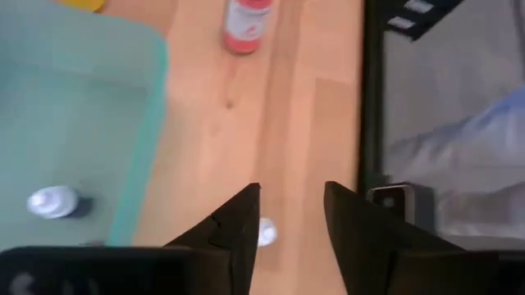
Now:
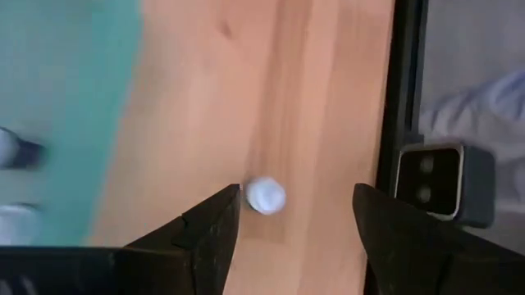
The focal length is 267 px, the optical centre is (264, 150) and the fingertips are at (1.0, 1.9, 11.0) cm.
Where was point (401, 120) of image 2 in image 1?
[370, 165]
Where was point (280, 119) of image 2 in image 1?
[272, 168]
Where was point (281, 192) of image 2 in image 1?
[273, 228]
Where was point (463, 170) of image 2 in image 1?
[415, 207]
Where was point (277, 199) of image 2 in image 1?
[271, 234]
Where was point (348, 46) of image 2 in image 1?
[324, 107]
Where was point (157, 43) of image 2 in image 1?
[177, 116]
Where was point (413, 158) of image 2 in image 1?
[378, 197]
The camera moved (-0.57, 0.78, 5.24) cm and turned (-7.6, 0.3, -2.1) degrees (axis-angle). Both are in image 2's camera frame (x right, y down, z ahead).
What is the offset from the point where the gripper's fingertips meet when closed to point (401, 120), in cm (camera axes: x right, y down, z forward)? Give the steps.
In image 1: (370, 165)
Lens distortion: small
Without the rotation = (370, 165) rotated by (7.6, -0.3, 2.1) degrees = (368, 133)
Parallax in x = 368 - 401 = -33 px
Pixels from centre = 368 - 264 = 104 px
Depth = (focal length * move right - pixels from centre * move ahead) / parallax = (267 * (-0.57) - 104 * 5.24) / (-33) = (-152.19 - 544.96) / (-33) = -697.15 / (-33) = 21.1 cm
Right of the camera = (x - centre x) * depth / focal length = (401 - 264) * 21.1 / 267 = 10.8 cm
Down from the camera = (y - centre y) * depth / focal length = (120 - 150) * 21.1 / 267 = -2.4 cm
From the fingertips = (right, down, depth) - fingertips = (10.8, -2.4, 21.1) - (1.0, 1.9, 11.0) = (9.8, -4.3, 10.1) cm
Between the fingers? no
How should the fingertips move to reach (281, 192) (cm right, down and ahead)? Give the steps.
In image 1: (273, 228)
Lens distortion: small
Without the rotation = (273, 228) rotated by (7.6, -0.3, 2.1) degrees = (269, 191)
Parallax in x = 269 - 281 = -12 px
Pixels from centre = 269 - 264 = 5 px
Depth = (focal length * move right - pixels from centre * move ahead) / parallax = (267 * (-0.57) - 5 * 5.24) / (-12) = (-152.19 - 26.2) / (-12) = -178.39 / (-12) = 14.9 cm
Right of the camera = (x - centre x) * depth / focal length = (281 - 264) * 14.9 / 267 = 0.9 cm
Down from the camera = (y - centre y) * depth / focal length = (192 - 150) * 14.9 / 267 = 2.3 cm
From the fingertips = (right, down, depth) - fingertips = (0.9, 2.3, 14.9) - (1.0, 1.9, 11.0) = (-0.1, 0.4, 3.9) cm
Between the fingers? no
